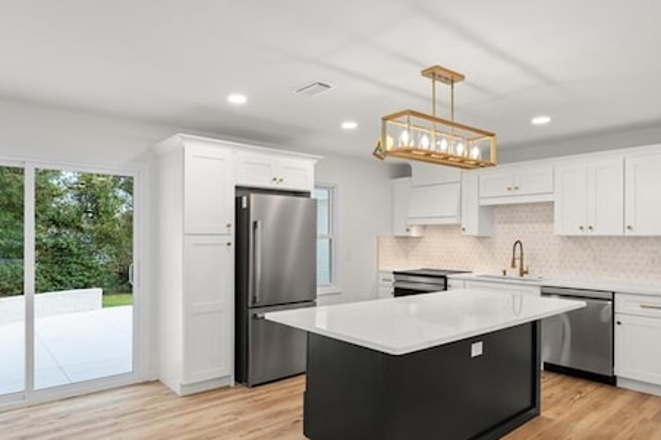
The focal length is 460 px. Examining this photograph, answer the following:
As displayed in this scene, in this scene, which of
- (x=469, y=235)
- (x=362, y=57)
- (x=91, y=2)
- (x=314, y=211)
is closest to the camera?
(x=91, y=2)

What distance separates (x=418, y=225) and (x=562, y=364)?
8.15 feet

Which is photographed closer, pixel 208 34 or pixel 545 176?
pixel 208 34

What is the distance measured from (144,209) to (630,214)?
4.62m

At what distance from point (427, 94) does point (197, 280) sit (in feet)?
8.11

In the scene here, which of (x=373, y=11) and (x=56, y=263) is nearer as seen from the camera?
(x=373, y=11)

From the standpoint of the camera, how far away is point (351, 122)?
437 centimetres

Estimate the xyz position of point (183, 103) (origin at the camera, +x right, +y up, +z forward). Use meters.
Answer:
(-1.21, 0.95, 3.70)

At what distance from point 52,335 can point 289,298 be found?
215cm

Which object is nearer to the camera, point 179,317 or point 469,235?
point 179,317

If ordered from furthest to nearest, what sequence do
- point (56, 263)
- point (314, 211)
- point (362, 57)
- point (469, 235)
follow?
point (469, 235) > point (314, 211) > point (56, 263) > point (362, 57)

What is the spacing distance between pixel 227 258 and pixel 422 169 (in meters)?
3.15

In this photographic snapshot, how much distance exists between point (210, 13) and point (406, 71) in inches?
52.5

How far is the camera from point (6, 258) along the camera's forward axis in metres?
3.58

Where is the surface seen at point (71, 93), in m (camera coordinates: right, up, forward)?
(-1.97, 0.96, 3.38)

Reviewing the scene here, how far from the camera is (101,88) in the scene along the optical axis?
10.9ft

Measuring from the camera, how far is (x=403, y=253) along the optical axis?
6.81m

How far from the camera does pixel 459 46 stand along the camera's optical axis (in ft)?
8.78

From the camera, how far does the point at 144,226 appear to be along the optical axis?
4.26 meters

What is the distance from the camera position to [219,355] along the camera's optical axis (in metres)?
4.13

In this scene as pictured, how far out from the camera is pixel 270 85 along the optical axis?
3.31 metres

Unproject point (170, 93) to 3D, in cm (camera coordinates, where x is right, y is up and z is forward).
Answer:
(-122, 96, 344)

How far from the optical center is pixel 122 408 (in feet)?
11.6
